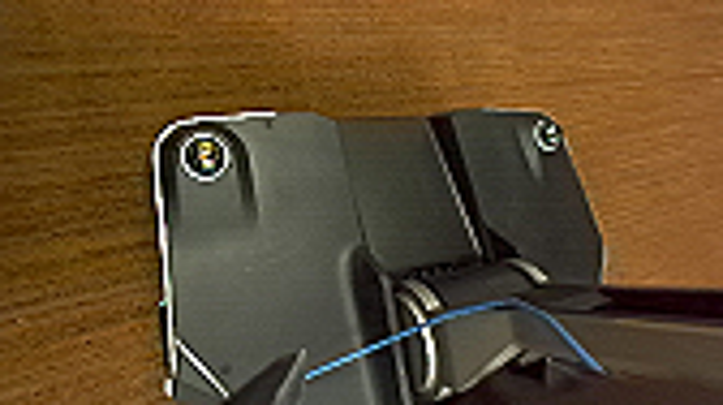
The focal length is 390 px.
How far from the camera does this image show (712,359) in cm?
21.2

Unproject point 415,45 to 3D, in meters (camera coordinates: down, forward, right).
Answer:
(-0.294, 0.729, 0.101)

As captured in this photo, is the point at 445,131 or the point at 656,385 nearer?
the point at 656,385

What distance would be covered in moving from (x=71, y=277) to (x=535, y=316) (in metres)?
0.60

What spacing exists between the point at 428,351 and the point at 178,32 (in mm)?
586

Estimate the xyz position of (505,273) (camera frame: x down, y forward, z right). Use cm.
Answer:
(8.1, 44.6, 16.5)

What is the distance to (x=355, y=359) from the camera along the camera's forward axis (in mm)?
425

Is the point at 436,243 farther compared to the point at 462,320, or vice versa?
the point at 436,243

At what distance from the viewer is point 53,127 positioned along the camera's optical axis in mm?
526

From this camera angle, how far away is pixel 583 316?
0.925ft

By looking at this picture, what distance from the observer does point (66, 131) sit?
1.713 feet

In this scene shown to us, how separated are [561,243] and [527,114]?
0.724ft

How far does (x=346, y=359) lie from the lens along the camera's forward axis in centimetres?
40.2

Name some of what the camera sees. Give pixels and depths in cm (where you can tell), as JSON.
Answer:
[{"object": "brown wood-grain floor", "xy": [355, 53], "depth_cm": 69.1}, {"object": "thin blue cable", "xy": [449, 316]}, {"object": "jointed bar", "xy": [484, 312], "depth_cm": 35.4}]

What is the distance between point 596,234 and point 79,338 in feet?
2.64

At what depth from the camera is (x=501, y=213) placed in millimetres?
576

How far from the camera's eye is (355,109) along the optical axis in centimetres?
63.0

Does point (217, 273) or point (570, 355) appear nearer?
point (570, 355)
